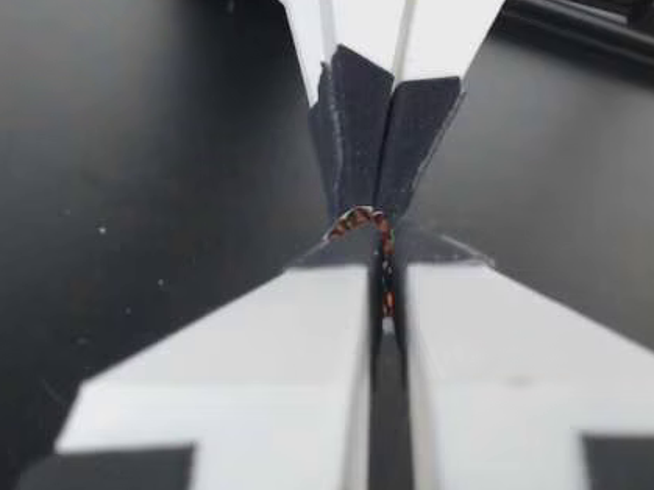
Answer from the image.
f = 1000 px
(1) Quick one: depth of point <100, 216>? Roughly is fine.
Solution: 40 centimetres.
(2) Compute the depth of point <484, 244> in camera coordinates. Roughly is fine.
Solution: 46 centimetres.
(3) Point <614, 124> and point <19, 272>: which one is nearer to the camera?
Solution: Point <19, 272>.
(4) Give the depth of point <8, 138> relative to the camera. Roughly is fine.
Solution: 42 centimetres.
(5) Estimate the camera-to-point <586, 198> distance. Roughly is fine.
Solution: 51 centimetres.
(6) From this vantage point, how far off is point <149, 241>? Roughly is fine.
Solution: 40 centimetres.
